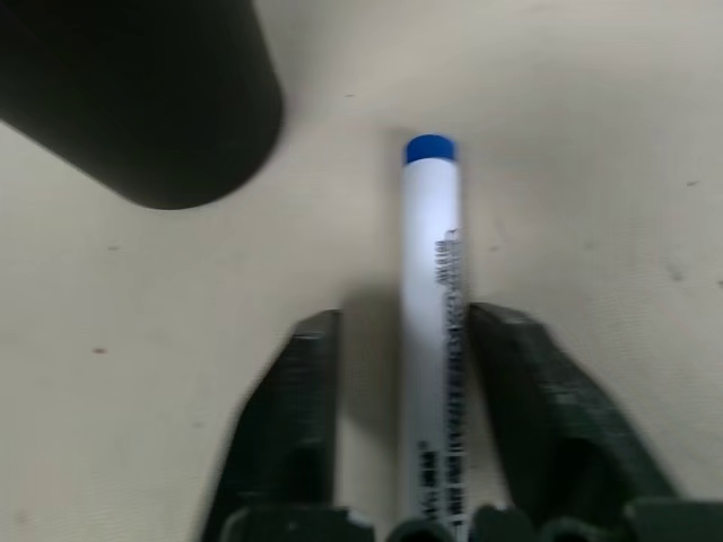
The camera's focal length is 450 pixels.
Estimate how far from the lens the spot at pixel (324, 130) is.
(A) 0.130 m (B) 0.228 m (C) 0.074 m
A

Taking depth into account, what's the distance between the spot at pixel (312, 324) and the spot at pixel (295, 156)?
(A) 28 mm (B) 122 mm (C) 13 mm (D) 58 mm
D

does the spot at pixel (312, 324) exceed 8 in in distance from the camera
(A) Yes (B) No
B

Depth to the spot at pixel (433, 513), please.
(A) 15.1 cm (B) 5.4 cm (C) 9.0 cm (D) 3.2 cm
C

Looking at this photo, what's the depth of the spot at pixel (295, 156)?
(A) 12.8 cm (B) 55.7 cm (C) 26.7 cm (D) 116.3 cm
A

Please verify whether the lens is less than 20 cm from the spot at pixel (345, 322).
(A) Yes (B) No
A

